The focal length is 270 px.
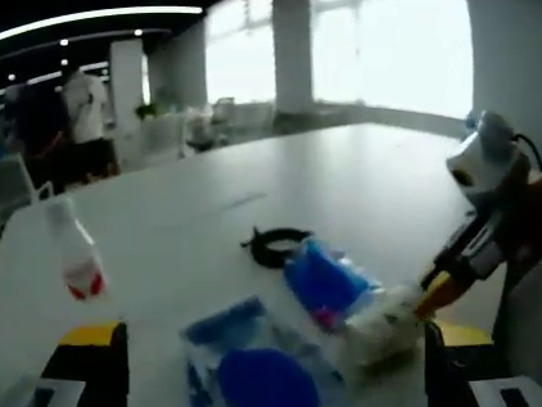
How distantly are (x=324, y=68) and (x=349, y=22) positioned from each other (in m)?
0.583

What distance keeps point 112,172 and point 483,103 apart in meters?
3.310

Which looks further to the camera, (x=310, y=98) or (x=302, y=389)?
(x=310, y=98)

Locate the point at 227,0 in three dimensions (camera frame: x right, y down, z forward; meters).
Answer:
(-0.652, -3.050, 3.227)

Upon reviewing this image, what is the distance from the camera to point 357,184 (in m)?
0.723

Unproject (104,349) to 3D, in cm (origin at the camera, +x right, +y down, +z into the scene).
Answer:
(-5.3, 4.6, 6.5)

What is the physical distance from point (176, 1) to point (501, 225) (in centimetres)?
482.3

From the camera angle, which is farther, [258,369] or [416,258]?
[416,258]

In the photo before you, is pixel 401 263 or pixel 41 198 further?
pixel 41 198

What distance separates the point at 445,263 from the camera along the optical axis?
0.220 metres

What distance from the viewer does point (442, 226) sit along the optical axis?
474mm

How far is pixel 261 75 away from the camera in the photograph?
3.238 meters

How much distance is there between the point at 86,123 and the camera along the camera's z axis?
197.3 cm

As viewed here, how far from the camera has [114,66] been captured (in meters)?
4.098

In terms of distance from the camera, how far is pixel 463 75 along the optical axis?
157.3 centimetres

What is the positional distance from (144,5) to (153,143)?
2682 millimetres

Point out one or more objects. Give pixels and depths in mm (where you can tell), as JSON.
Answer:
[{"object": "black cable", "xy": [274, 245]}, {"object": "paper cup", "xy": [382, 322], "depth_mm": 223}, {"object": "blue packet", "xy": [325, 281], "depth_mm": 325}, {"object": "bottle", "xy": [73, 249], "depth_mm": 227}]

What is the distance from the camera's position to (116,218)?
1.903 feet
